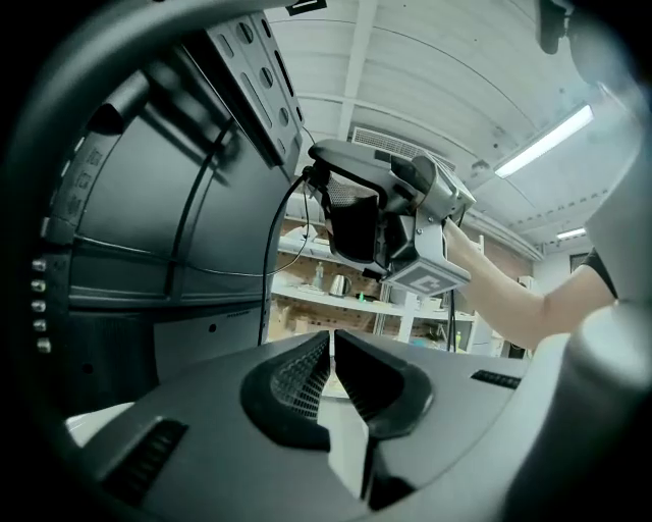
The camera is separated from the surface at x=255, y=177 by 0.274 metres.
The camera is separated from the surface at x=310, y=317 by 1.867 metres.
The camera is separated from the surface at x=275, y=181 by 0.350 metres.
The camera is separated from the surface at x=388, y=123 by 1.298 metres.
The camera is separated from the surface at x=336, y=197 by 0.154 metres.
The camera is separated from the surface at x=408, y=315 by 1.273 metres.
